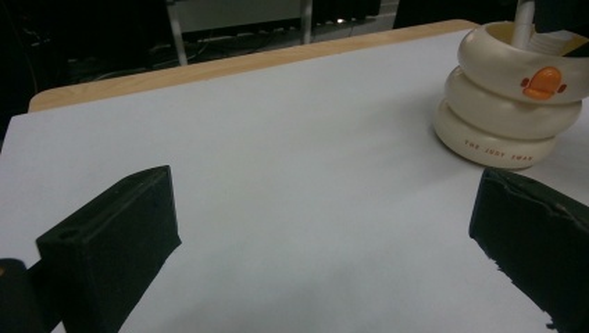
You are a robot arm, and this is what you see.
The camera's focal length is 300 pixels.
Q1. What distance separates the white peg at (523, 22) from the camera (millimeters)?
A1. 245 millimeters

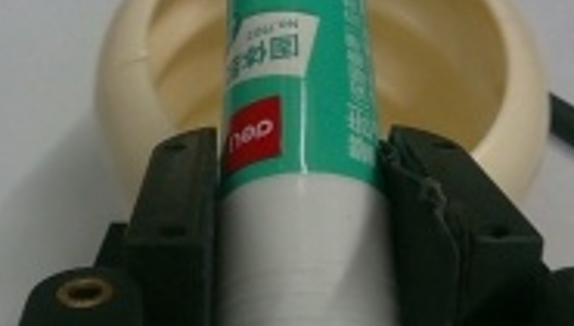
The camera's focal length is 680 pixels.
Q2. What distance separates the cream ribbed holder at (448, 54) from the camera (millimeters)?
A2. 170 millimeters

